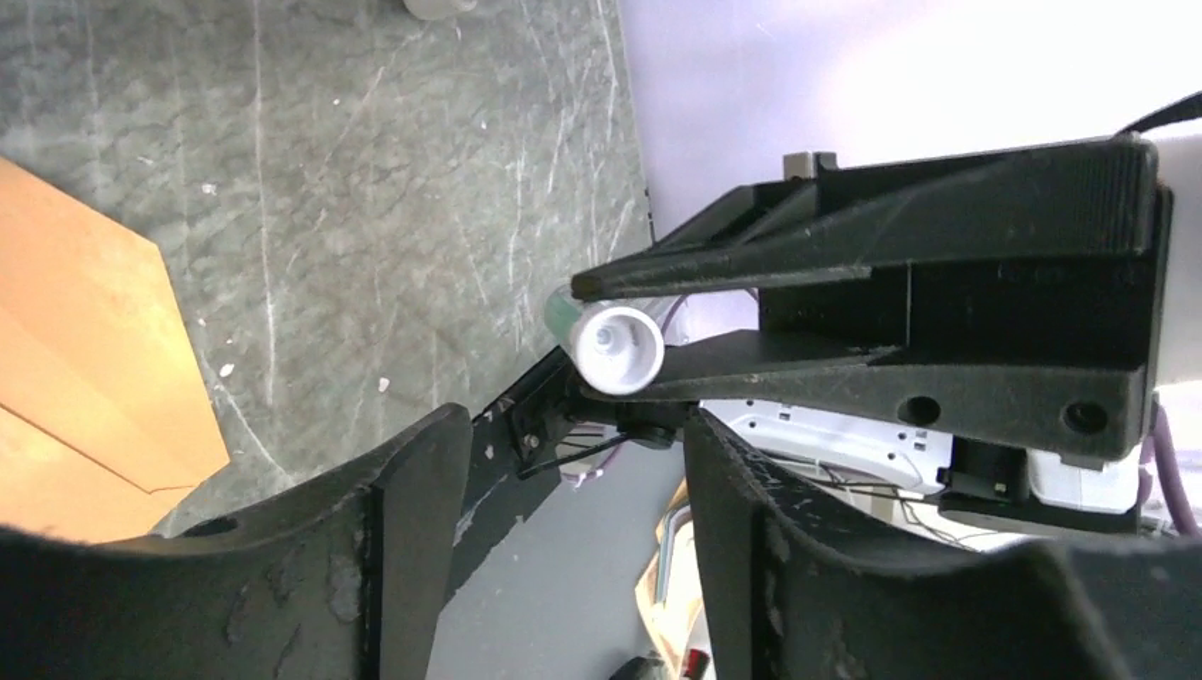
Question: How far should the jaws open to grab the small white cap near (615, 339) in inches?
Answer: Close to 0.8 inches.

